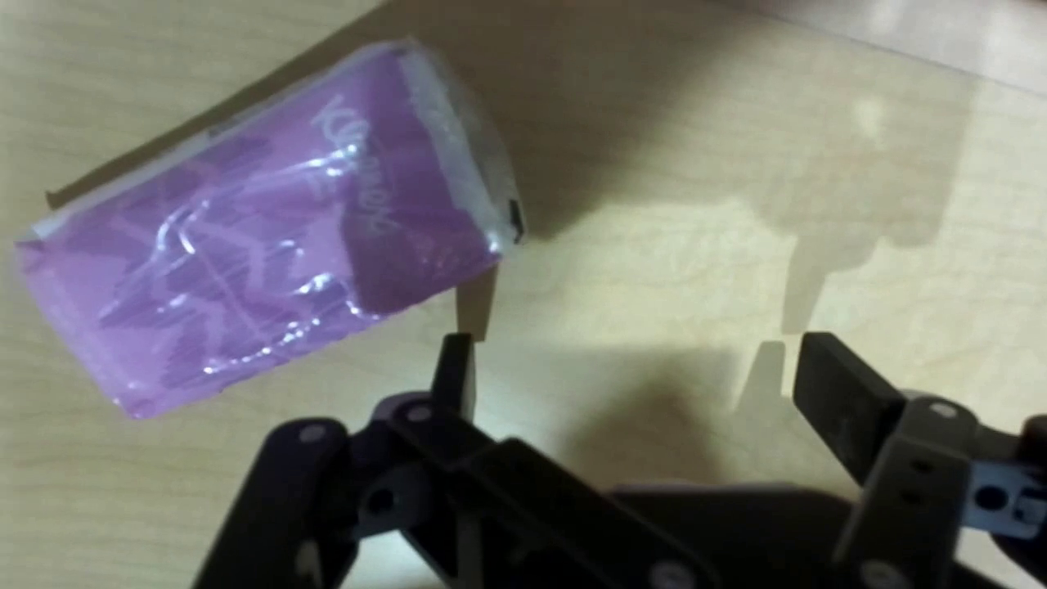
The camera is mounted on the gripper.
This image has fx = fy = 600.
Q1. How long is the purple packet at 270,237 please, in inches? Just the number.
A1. 4.6

